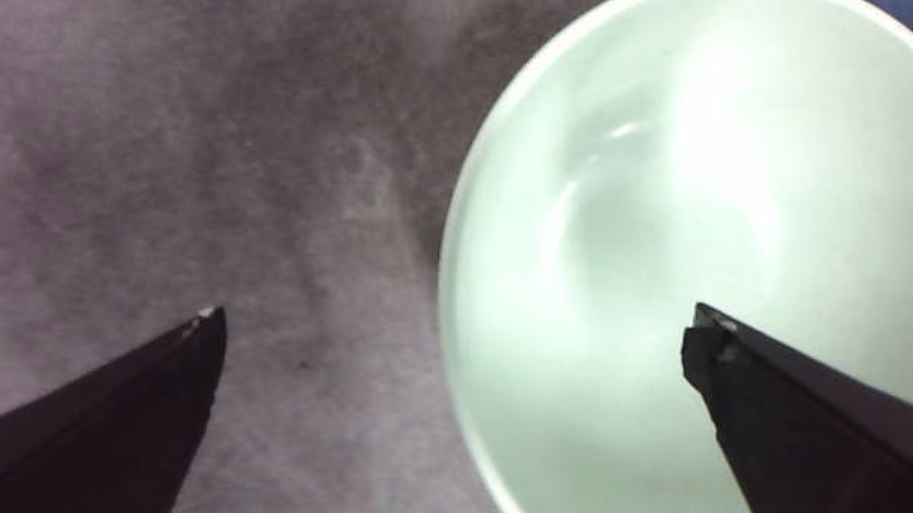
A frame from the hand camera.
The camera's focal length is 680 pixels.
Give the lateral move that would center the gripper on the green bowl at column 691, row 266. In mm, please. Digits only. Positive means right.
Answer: 67
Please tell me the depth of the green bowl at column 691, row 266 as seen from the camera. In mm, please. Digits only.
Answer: 199
